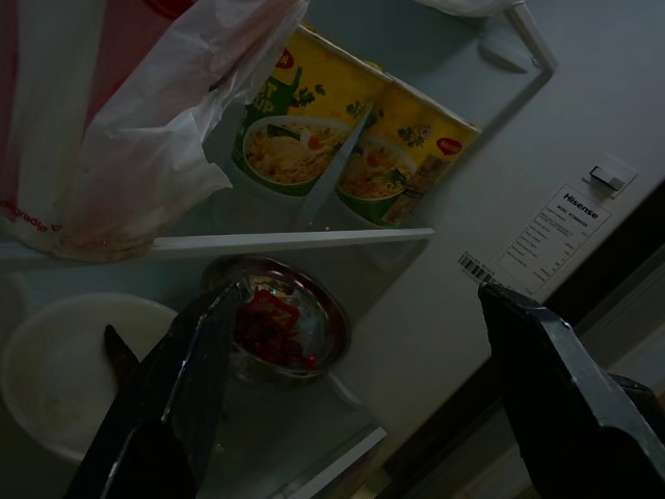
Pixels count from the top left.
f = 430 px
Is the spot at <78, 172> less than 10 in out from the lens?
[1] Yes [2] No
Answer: 1
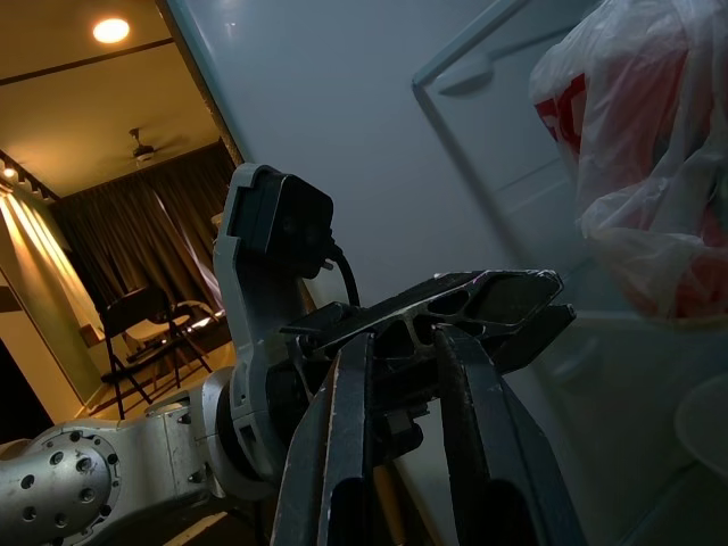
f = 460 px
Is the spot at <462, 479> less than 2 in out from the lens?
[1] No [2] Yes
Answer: 1
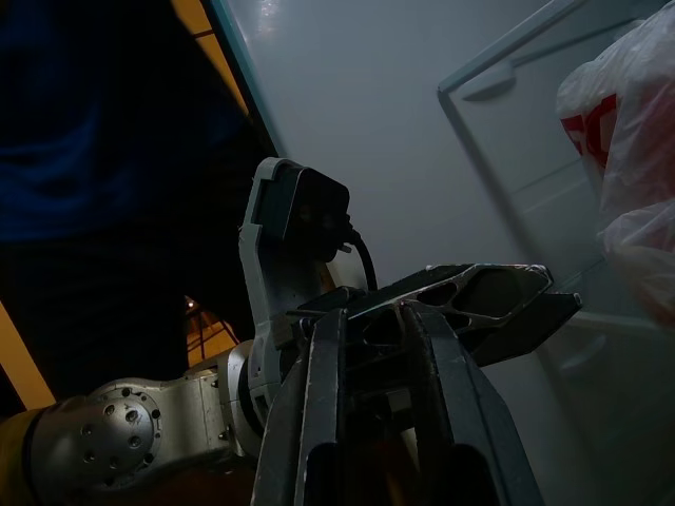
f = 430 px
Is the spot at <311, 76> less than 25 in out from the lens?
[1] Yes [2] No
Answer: 1
